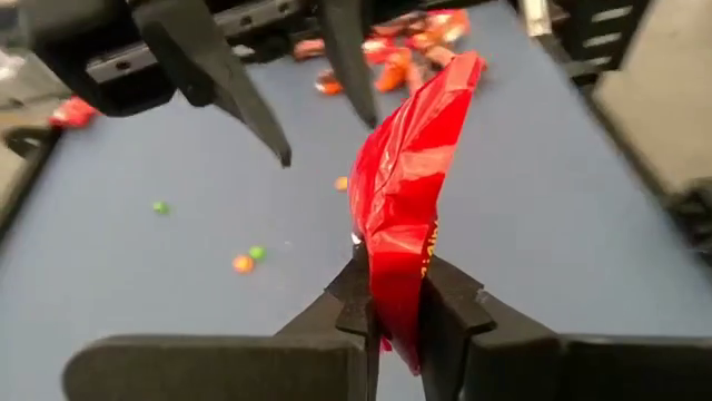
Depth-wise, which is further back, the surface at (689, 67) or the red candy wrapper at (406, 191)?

The surface at (689, 67)

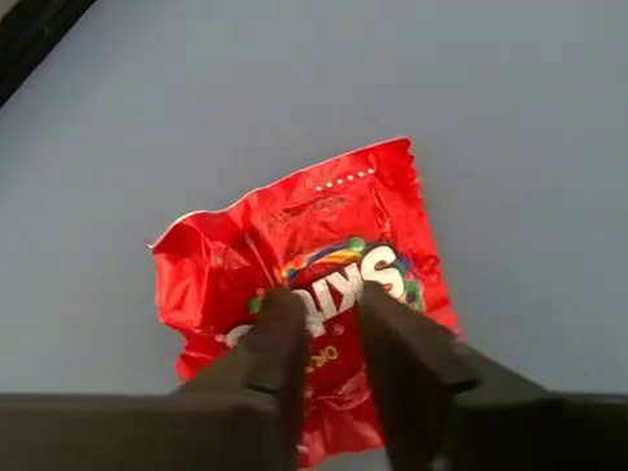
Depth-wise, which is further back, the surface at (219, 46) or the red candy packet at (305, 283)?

The surface at (219, 46)

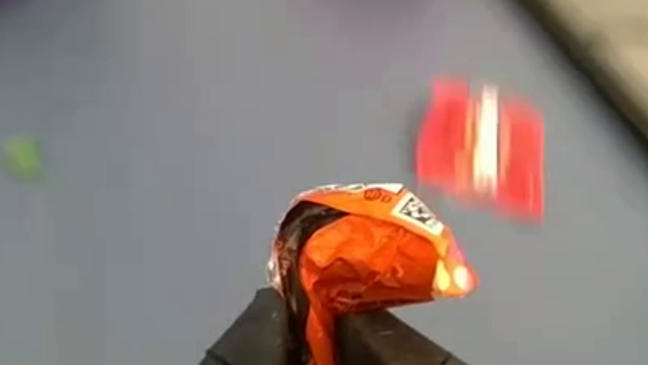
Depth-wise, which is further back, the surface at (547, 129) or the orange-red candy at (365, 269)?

The surface at (547, 129)

